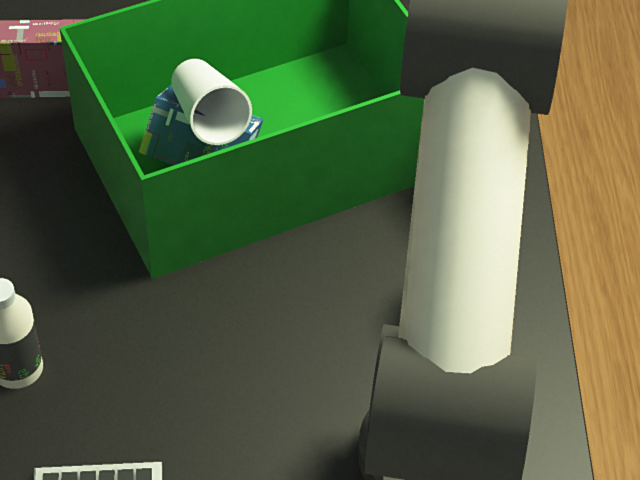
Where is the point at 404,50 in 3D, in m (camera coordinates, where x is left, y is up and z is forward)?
(-0.064, 0.143, 1.129)

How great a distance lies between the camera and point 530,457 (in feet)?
5.18

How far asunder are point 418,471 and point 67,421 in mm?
586

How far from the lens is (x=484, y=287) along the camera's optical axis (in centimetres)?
112.0

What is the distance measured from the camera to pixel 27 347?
5.178 feet

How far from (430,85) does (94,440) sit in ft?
2.07

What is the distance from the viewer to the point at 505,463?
43.29 inches

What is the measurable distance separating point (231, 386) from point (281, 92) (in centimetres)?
45.0

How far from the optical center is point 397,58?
1.83m

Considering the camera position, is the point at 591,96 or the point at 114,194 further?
the point at 591,96

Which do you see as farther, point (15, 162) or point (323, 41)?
point (323, 41)

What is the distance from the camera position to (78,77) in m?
1.73

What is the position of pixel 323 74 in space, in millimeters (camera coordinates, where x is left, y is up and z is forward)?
(-5, 213, 1932)

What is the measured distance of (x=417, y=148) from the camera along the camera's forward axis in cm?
176.6

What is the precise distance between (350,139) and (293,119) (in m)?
0.20

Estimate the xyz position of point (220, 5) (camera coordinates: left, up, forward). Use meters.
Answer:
(0.121, 0.284, 1.818)

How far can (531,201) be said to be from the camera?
5.922 feet

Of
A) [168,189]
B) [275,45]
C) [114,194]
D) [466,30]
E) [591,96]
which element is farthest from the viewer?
[591,96]

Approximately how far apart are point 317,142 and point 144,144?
21.9 cm

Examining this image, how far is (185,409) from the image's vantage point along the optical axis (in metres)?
1.61

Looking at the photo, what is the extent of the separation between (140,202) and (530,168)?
1.640 feet

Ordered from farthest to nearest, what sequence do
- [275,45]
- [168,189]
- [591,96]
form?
[591,96]
[275,45]
[168,189]
